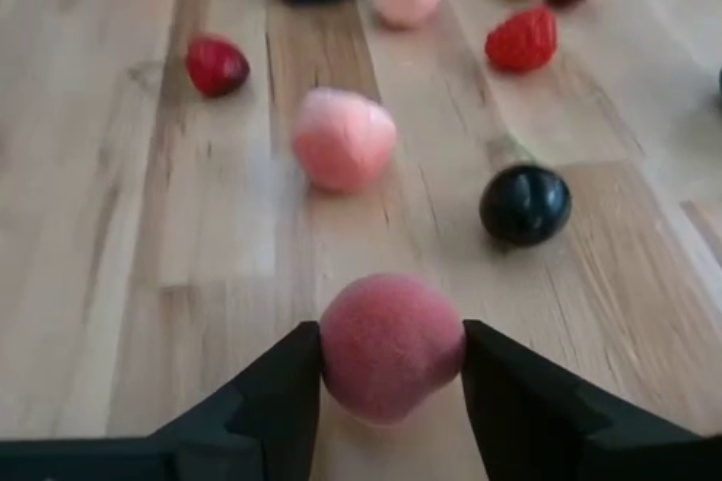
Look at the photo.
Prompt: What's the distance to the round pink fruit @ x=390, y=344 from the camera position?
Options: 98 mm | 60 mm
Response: 98 mm

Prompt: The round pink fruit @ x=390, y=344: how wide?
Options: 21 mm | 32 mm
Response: 32 mm

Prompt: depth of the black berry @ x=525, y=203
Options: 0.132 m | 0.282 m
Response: 0.132 m

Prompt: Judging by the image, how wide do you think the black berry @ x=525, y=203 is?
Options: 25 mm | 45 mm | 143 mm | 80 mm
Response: 25 mm

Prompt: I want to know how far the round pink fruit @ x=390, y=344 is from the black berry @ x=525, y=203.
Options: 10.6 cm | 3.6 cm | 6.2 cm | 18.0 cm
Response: 6.2 cm

